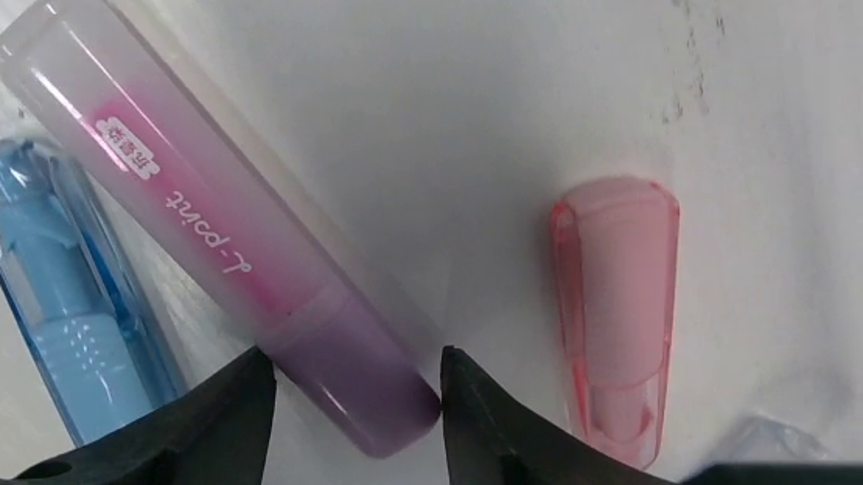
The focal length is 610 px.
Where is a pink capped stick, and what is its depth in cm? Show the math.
Pixel: (616, 317)
Opposite edges: (560, 323), (672, 323)
Apparent span = 672 − 560 = 112 px
Actual span ≈ 2.6 cm
Depth = focal length × actual span / apparent span = 610 × 2.6 / 112 = 14.2 cm
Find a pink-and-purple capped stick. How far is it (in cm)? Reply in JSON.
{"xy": [202, 216], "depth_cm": 11.8}
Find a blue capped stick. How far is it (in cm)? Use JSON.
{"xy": [62, 300], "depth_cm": 12.6}
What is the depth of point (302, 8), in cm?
11.5
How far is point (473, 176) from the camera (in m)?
0.133
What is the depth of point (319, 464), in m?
0.168
